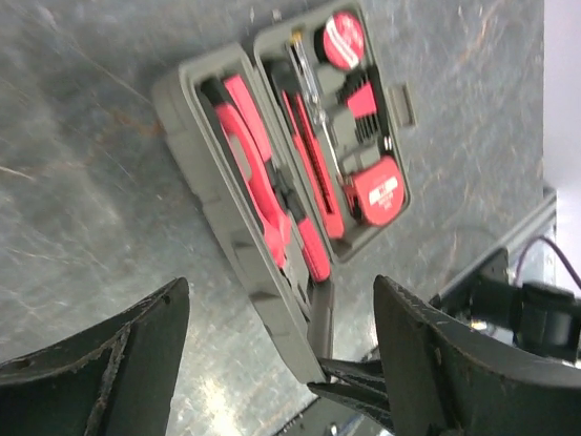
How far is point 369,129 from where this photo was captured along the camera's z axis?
380 mm

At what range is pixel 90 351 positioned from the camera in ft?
0.260

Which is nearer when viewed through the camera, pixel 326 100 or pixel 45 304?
pixel 45 304

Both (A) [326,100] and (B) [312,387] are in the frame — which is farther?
(A) [326,100]

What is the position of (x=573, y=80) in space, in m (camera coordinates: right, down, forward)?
(0.441, -0.215, 0.649)

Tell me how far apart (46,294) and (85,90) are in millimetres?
125

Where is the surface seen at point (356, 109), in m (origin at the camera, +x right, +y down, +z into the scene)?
(0.058, -0.095, 0.366)

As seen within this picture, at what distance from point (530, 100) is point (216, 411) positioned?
24.20 inches

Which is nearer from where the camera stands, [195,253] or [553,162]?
[195,253]

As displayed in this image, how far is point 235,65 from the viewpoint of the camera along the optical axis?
249 mm

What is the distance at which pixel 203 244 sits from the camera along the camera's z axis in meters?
0.308

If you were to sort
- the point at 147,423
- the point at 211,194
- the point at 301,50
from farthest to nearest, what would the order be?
the point at 301,50 > the point at 211,194 > the point at 147,423

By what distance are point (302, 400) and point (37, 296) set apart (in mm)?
265

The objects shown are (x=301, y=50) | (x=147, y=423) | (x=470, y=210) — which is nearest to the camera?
(x=147, y=423)

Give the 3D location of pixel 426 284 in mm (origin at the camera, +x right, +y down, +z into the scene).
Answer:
(170, 83, 515)

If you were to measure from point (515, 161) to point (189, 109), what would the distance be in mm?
581

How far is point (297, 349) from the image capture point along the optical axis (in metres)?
0.239

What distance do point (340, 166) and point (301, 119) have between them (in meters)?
0.064

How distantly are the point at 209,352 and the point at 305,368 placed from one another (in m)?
0.111

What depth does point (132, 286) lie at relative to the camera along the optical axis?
10.95 inches

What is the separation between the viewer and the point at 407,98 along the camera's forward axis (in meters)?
0.408

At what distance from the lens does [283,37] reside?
0.308 metres

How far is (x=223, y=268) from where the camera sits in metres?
0.322
